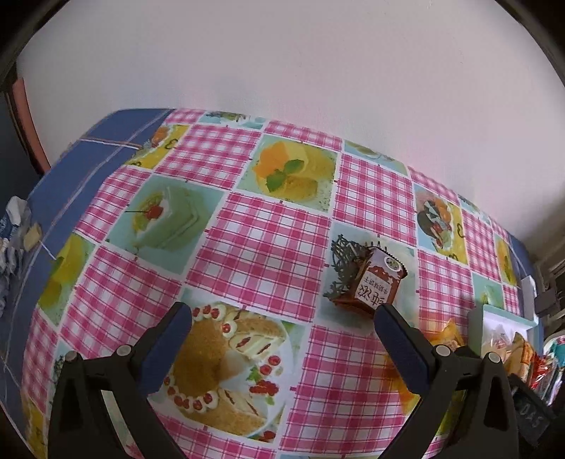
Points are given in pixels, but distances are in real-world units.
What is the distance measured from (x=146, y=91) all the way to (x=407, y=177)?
0.549m

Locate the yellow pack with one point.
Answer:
(447, 332)

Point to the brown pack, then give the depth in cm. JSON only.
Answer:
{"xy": [374, 282], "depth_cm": 18.6}

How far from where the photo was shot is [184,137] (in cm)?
29.6

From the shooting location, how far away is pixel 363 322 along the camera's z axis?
190 millimetres

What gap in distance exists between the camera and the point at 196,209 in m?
0.232

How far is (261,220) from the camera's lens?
0.234 meters

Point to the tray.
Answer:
(494, 314)

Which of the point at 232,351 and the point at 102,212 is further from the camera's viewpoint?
the point at 102,212

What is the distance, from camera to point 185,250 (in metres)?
0.204

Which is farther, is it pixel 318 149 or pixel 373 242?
pixel 318 149

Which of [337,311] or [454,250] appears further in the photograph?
[454,250]

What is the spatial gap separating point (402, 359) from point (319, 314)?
117 mm

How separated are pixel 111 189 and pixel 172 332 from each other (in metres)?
0.264

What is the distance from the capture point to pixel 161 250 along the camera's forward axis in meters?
0.198

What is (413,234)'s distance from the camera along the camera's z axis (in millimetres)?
254

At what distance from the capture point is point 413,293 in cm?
21.2

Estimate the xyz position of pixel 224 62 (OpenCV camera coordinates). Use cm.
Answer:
(-9.6, -30.0, 26.0)

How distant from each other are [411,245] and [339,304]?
0.467ft

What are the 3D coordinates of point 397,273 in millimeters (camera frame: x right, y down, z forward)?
(116, 31, 193)
